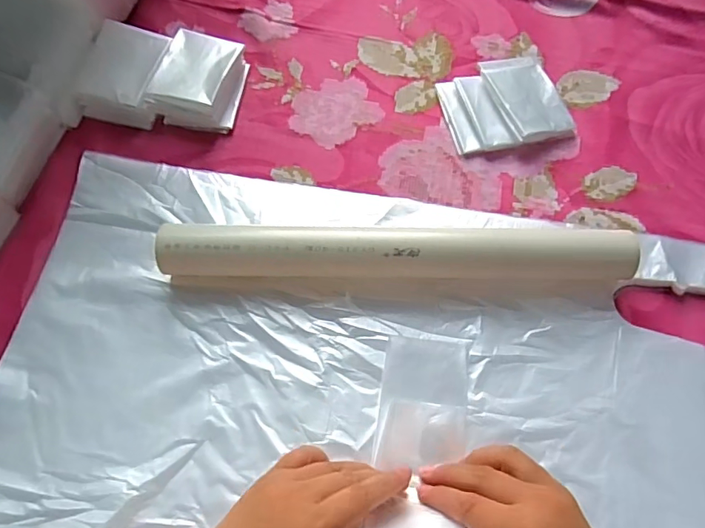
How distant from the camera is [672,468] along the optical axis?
336 mm

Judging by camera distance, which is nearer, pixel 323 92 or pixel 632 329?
pixel 632 329

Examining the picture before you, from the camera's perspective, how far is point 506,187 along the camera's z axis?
1.434ft

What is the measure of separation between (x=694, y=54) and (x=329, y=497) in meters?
0.547

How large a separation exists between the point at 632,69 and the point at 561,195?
0.176 metres

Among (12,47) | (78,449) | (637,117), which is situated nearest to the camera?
(78,449)

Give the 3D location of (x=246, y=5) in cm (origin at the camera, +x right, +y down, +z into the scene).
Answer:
(-10.9, -26.8, 52.7)

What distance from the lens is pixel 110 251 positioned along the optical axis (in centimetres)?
40.9

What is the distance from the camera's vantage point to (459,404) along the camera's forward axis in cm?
35.7

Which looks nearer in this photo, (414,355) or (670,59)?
(414,355)

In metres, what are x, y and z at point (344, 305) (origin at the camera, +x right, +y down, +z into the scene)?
(-0.006, 0.032, 0.388)

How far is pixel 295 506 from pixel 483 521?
0.109 meters

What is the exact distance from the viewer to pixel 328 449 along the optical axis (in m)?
0.346

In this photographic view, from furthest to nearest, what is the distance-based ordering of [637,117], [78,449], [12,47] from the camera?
1. [637,117]
2. [12,47]
3. [78,449]

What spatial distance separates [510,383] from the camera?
36.2cm

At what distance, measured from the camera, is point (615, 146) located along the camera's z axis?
1.494 feet

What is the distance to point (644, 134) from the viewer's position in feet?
1.512

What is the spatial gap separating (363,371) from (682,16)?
0.502m

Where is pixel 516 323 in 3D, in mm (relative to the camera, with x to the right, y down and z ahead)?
(128, 47, 379)

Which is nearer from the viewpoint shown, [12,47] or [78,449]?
[78,449]

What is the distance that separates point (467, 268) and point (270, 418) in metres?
0.184

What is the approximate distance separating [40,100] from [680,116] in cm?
57.7

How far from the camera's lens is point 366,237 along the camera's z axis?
1.220ft
